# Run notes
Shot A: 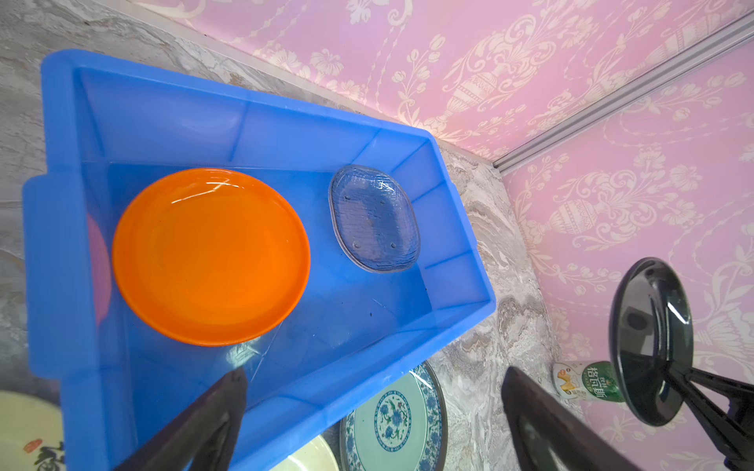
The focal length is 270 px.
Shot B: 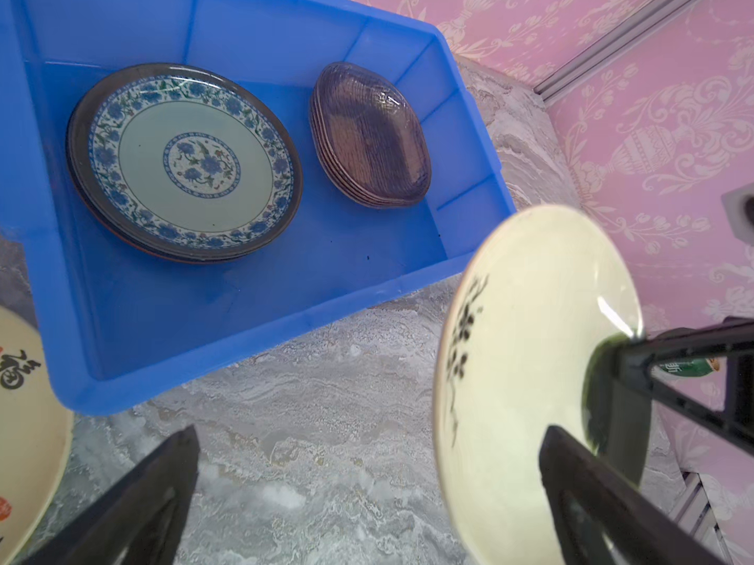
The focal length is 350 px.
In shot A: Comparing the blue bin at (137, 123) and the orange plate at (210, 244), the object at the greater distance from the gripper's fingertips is the blue bin.
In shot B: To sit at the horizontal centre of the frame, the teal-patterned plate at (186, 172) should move right.
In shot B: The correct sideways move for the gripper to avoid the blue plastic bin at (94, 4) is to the right.
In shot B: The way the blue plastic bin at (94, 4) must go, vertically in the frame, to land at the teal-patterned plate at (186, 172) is down.
